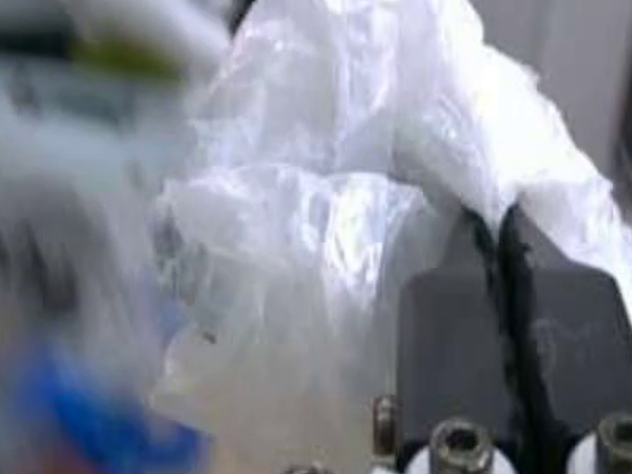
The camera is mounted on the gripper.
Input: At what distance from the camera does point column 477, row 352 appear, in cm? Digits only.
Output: 10.4
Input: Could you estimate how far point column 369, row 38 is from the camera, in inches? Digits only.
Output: 5.6
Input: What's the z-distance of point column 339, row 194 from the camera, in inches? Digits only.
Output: 5.1
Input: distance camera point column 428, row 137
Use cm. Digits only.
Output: 13.1
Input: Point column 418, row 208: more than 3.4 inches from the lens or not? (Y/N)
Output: Y
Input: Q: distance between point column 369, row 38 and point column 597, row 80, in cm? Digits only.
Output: 187.1
